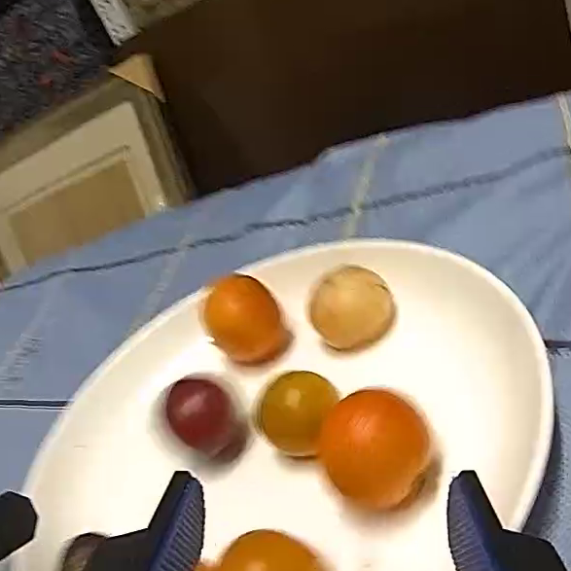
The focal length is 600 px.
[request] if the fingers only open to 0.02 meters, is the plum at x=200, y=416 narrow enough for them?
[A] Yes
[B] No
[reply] [B]
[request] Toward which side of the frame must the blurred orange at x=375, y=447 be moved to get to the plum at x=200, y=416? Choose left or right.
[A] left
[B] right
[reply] [A]
